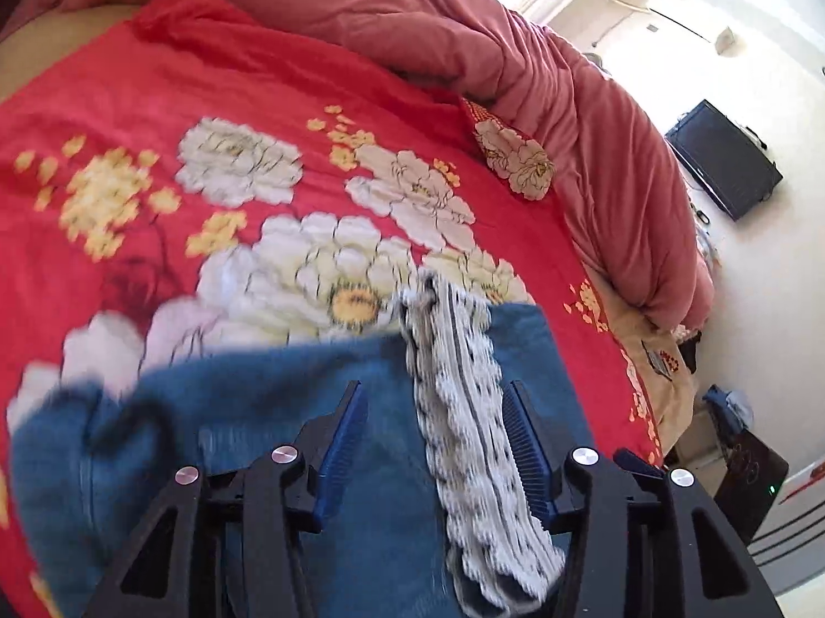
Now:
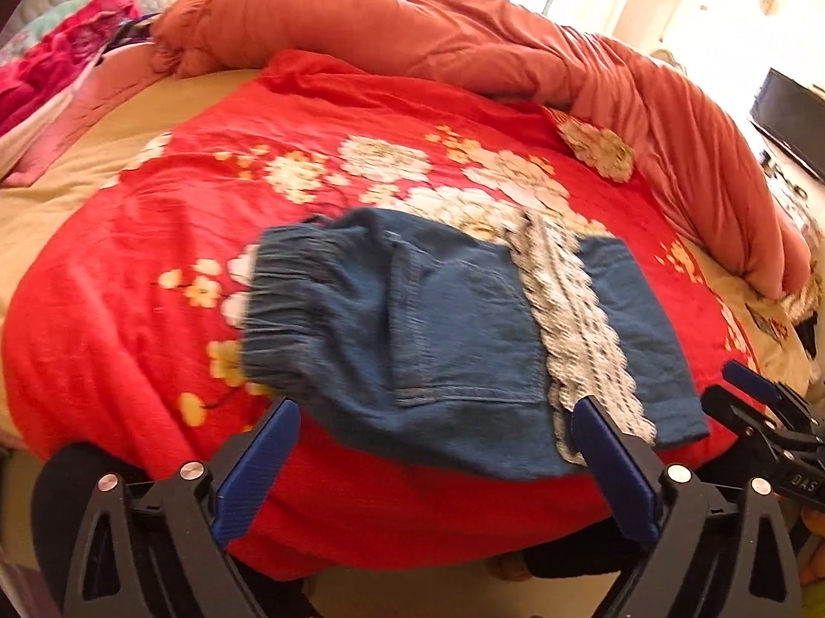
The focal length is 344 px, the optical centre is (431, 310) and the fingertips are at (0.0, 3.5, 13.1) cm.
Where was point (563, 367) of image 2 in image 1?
[465, 527]
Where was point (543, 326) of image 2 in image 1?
[441, 474]
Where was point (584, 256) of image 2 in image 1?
[495, 333]
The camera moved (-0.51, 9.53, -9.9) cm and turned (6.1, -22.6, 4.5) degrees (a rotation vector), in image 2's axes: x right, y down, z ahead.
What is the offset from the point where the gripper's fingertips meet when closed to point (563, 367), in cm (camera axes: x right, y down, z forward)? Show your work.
In image 1: (465, 527)
Lens distortion: too large to triangulate
Estimated depth ~ 20.3 cm
Right of the camera ~ 8.2 cm
Down from the camera ~ 3.6 cm
From the fingertips = (right, down, depth) - fingertips = (8.2, 3.6, 20.3) - (0.0, 3.5, 13.1) = (8.2, 0.1, 7.2) cm
Would the fingertips close on that exact spot? no
